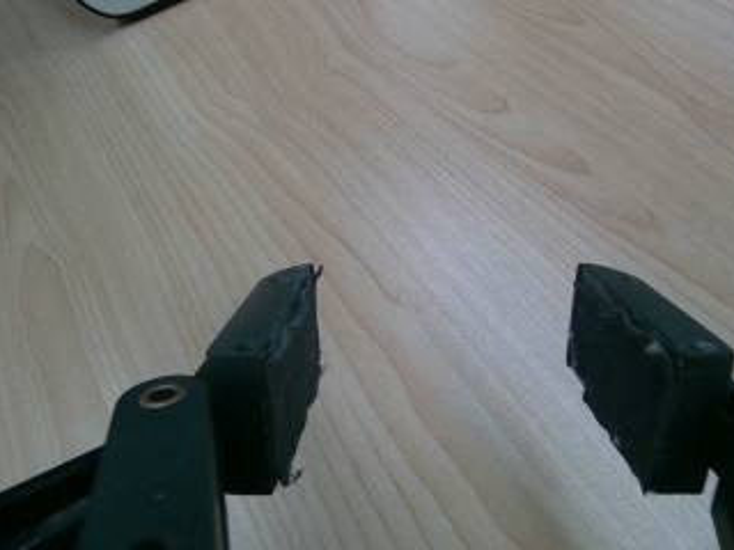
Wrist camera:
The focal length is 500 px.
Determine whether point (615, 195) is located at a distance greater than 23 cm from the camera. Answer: no
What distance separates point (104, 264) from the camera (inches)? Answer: 9.5 in
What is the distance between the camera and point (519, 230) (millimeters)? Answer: 192 mm
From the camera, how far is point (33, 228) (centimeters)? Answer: 26.8 cm
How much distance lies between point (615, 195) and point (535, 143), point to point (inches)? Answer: 1.6 in
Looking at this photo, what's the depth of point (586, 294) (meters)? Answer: 0.088 m
